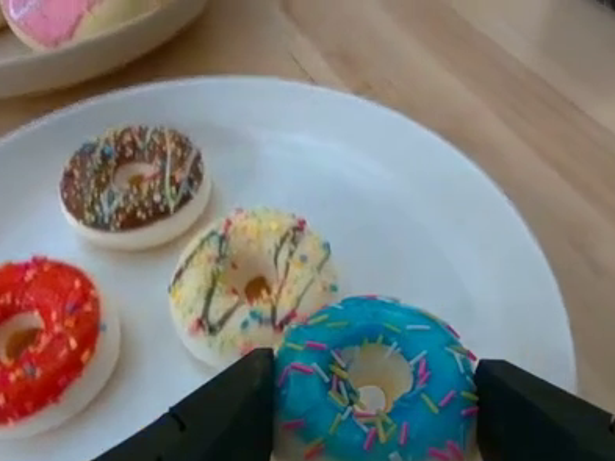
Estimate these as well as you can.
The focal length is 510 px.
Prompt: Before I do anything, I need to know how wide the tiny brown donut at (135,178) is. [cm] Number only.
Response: 4.6

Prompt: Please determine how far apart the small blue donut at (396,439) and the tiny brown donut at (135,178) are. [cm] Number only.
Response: 12.1

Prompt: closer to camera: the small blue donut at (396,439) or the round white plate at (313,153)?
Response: small blue donut

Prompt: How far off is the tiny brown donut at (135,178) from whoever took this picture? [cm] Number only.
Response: 16.3

